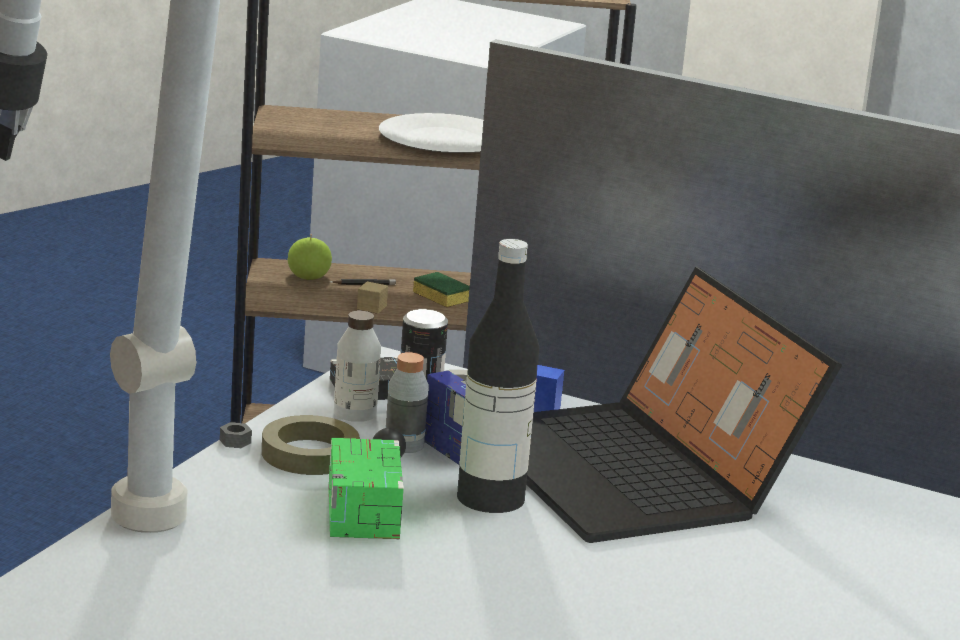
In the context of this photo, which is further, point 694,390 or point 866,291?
point 866,291

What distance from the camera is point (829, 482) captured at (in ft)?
8.35

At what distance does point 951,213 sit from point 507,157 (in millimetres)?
622

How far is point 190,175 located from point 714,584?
689 mm

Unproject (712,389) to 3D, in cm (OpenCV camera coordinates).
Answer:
(27.2, 8.1, 255.6)

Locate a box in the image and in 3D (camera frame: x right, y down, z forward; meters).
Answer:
(365, 488), at (-0.120, 0.177, 2.298)

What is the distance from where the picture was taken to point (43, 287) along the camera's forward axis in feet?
17.77

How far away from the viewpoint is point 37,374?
491.2cm

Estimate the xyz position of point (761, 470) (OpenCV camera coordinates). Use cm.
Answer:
(31.4, 16.8, 243.9)

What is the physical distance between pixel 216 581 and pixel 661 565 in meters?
0.47

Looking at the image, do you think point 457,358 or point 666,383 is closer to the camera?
point 666,383

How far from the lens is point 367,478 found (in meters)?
2.32

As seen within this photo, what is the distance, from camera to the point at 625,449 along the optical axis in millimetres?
2555

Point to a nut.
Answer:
[235, 435]

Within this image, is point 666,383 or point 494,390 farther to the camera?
point 666,383

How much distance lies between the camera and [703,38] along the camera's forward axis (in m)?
5.72

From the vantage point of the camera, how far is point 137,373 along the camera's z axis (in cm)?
222.5

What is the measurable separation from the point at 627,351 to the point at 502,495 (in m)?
0.67

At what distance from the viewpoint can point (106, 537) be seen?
227.6cm
